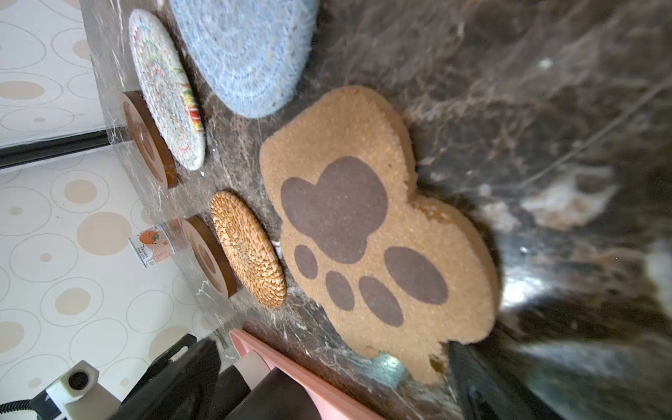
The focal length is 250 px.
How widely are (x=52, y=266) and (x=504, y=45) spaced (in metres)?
0.889

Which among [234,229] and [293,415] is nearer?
[234,229]

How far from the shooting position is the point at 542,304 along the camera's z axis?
0.070 m

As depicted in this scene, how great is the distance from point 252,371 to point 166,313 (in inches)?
20.30

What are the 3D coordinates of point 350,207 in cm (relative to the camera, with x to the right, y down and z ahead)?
(0.6, -0.1, 10.0)

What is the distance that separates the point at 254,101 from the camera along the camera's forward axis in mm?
115

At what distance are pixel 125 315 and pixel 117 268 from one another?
0.117 metres

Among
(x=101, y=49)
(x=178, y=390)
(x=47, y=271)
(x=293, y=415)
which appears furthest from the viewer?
(x=47, y=271)

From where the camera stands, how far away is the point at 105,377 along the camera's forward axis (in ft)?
1.993

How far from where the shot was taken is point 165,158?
0.886 feet

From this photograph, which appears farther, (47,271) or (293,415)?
(47,271)

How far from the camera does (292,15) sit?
8.1 cm

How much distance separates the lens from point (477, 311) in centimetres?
7.9

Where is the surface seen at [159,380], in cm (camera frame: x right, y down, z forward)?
(-5.1, 4.6, 7.1)

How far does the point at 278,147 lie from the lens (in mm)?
117

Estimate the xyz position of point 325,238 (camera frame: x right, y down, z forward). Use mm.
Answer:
(-5, 13, 120)

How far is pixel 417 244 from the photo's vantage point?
8.5 centimetres

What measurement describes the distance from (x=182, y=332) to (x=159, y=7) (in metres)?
0.790

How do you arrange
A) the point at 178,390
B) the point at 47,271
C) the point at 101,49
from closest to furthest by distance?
the point at 178,390
the point at 101,49
the point at 47,271

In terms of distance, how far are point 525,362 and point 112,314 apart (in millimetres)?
860

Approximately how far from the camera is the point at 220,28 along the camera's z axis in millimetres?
111

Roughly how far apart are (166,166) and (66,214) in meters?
0.578
